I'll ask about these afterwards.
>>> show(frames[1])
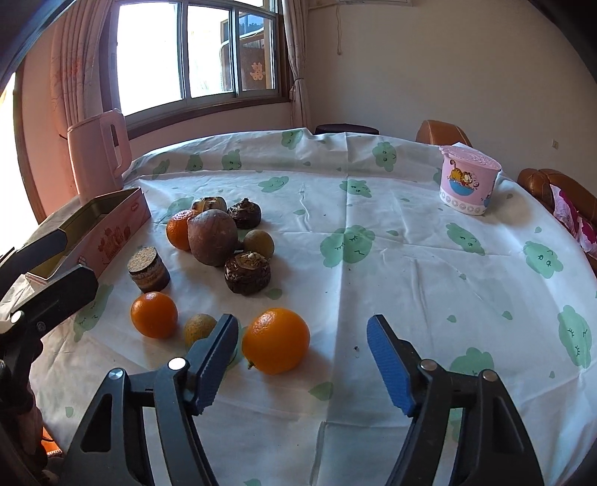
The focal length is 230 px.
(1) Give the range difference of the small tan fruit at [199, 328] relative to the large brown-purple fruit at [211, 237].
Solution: about -48 millimetres
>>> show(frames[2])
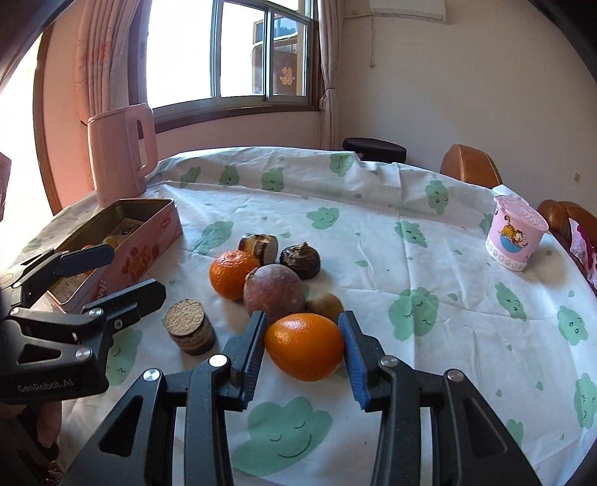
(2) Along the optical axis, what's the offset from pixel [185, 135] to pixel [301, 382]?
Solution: about -942 millimetres
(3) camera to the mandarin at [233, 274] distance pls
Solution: about 179 millimetres
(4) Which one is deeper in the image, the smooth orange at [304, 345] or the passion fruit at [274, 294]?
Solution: the passion fruit
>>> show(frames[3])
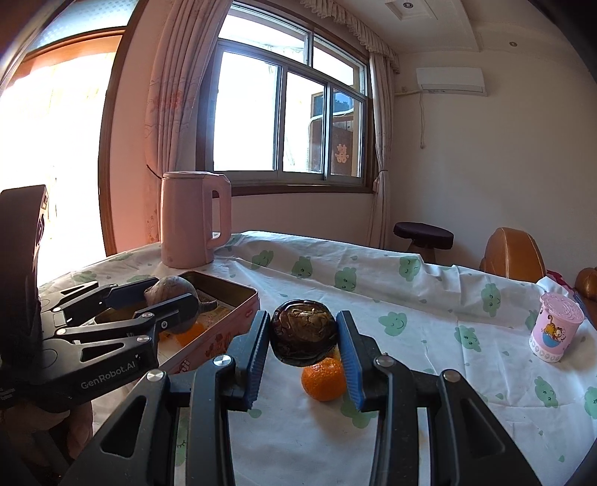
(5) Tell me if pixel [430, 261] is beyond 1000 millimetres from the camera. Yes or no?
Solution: yes
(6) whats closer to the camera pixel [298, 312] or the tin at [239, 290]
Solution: pixel [298, 312]
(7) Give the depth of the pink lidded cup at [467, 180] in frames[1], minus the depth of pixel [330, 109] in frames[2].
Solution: -1676 millimetres
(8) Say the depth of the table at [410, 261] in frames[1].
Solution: about 191 millimetres
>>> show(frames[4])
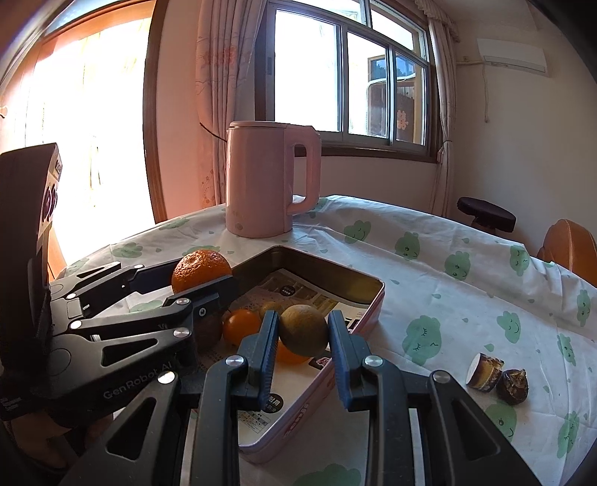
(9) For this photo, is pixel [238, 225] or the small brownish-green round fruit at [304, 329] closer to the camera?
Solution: the small brownish-green round fruit at [304, 329]
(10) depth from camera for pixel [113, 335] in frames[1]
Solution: about 132 millimetres
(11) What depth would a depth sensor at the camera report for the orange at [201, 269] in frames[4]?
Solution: about 143 millimetres
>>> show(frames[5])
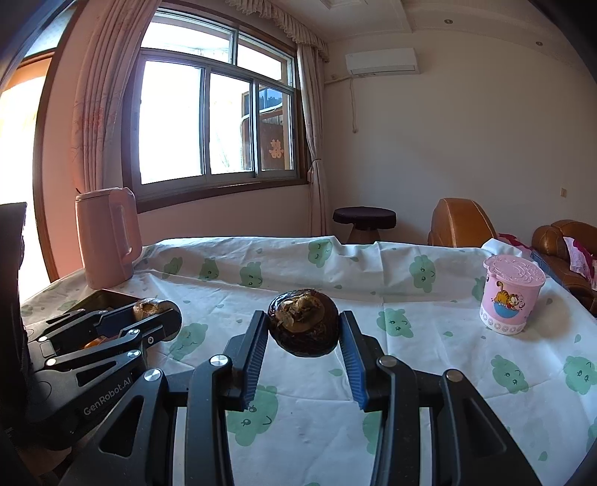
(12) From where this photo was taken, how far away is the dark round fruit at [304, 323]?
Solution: about 104 millimetres
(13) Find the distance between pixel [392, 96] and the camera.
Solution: about 1828 millimetres
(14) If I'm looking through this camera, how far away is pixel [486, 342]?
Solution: about 201 millimetres
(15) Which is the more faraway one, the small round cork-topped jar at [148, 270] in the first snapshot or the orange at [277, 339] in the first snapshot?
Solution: the small round cork-topped jar
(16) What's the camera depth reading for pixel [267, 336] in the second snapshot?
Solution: about 104 millimetres
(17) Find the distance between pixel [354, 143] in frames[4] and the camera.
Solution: about 1383 millimetres
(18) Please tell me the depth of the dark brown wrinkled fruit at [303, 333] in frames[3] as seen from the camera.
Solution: about 108 millimetres
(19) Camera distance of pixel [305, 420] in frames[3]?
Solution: about 169 millimetres
